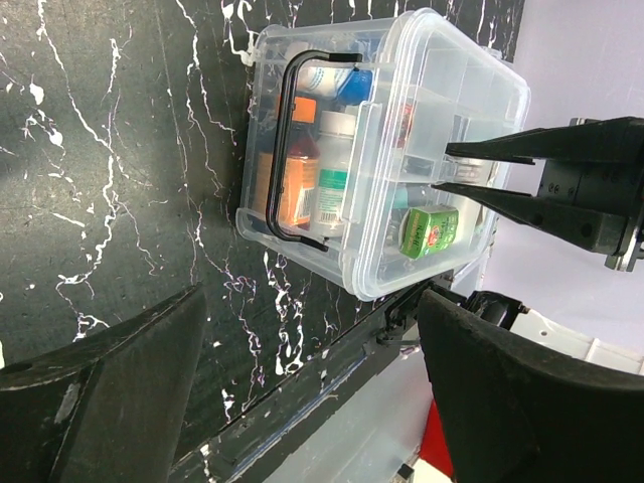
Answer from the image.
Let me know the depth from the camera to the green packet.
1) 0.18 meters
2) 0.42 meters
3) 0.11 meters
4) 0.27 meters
4
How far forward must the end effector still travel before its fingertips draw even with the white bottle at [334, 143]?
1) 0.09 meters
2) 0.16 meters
2
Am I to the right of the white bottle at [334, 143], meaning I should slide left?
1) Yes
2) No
2
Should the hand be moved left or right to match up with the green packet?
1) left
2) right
2
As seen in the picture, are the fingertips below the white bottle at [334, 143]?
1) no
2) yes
2
